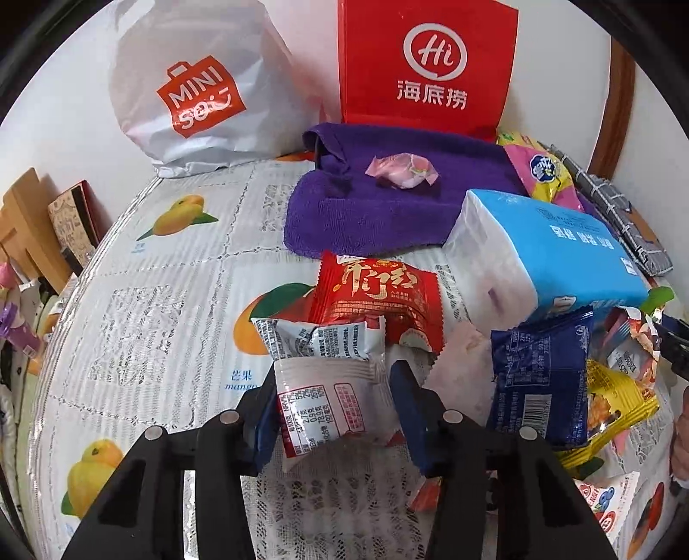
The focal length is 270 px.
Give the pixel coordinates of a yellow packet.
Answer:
(616,409)

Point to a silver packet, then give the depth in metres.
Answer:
(319, 338), 0.108 metres

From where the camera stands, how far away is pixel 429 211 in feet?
0.512

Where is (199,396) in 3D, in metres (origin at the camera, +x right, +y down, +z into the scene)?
(-0.072, 0.049, 0.115)

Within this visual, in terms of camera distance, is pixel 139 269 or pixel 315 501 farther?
pixel 139 269

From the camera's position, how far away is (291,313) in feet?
0.482

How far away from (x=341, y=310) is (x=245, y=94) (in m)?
0.259

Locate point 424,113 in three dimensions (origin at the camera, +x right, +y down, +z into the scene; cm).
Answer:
(11.0, -24.2, 27.0)

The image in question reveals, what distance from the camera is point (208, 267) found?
0.562 feet

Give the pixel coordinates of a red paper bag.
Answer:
(426, 65)

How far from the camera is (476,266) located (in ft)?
0.456

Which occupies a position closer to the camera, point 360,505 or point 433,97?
point 360,505

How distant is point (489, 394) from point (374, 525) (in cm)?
7.4

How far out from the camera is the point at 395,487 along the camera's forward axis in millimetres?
91

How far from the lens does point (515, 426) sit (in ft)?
0.265

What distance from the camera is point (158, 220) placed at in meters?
0.214

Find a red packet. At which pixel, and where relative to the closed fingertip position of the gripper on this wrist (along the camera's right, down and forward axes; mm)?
(379, 297), offset (20, -35, -1)

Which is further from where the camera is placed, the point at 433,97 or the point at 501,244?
the point at 433,97

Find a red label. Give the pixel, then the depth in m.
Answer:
(327,405), 0.089 m

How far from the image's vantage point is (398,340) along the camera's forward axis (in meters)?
0.134

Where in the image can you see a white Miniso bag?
(198, 91)

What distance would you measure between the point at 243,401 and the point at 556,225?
18.2 centimetres

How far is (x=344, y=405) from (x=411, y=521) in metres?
0.063
